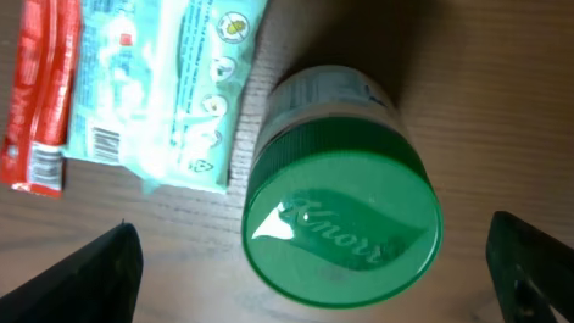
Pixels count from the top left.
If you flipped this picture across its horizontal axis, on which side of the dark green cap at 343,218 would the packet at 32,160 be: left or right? left
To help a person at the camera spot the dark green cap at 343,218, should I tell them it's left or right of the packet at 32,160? right
